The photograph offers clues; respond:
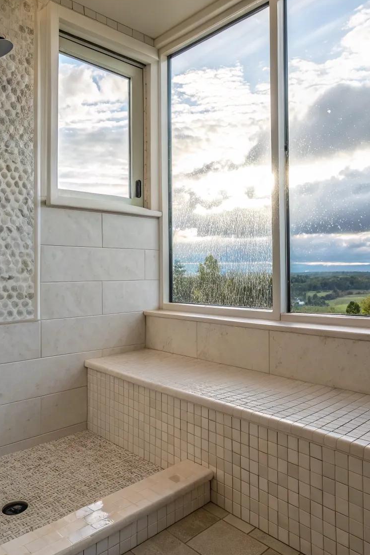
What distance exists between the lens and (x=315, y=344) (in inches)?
80.5

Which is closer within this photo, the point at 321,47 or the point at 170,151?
the point at 321,47

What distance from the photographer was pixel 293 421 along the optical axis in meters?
1.55

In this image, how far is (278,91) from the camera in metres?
2.30

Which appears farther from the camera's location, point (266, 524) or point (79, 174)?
point (79, 174)

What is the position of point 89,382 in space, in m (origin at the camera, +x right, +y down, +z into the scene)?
(-0.59, 0.64, 2.65)

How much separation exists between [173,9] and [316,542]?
115 inches

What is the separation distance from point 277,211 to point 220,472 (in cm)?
132

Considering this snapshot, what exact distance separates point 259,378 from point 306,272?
605 mm

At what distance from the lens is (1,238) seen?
2.24 metres

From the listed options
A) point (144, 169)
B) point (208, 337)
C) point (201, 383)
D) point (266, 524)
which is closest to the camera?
point (266, 524)

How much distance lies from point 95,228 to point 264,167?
110 cm

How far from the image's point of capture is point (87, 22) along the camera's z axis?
2548 millimetres

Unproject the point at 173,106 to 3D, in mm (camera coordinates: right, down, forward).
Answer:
(-84, -1228, 2994)

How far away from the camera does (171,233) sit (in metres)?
3.04

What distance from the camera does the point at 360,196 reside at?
6.55ft

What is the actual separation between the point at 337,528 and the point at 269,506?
283 mm

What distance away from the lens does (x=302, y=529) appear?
154 centimetres

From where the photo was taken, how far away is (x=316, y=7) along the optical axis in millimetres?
2151

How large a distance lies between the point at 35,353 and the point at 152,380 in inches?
28.7

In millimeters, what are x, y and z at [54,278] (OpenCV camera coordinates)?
(-762, 6, 2481)

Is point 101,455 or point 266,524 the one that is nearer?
point 266,524

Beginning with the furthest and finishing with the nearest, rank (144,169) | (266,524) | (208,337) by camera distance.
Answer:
(144,169) > (208,337) > (266,524)
